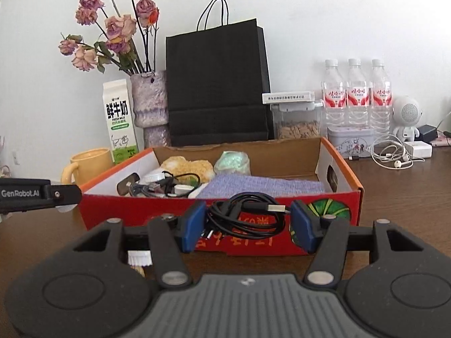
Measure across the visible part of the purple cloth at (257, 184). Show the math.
True size ~ 14.5 cm
Edges: (206, 186), (321, 183)
Size in pixels = sqrt((321 - 206)**2 + (186 - 183)**2) = 115 px
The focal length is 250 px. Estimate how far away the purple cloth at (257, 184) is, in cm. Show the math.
Depth = focal length * true size / size in pixels = 250 * 14.5 / 115 = 31.5 cm
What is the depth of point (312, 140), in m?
0.422
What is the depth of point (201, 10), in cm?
63.8
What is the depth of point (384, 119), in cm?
56.3
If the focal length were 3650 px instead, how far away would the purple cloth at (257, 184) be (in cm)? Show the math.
Depth = focal length * true size / size in pixels = 3650 * 14.5 / 115 = 460.2 cm
